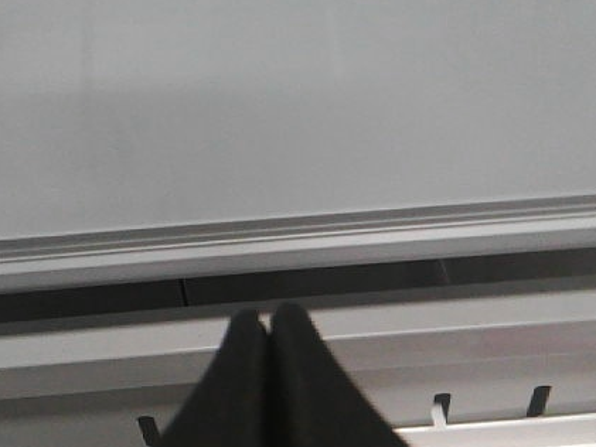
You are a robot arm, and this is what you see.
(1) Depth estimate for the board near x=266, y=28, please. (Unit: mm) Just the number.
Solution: 223
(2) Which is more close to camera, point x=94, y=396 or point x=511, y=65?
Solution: point x=511, y=65
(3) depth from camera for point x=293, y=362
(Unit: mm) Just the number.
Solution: 94
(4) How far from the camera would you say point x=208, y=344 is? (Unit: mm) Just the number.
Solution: 266
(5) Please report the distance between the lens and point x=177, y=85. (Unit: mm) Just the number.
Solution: 225
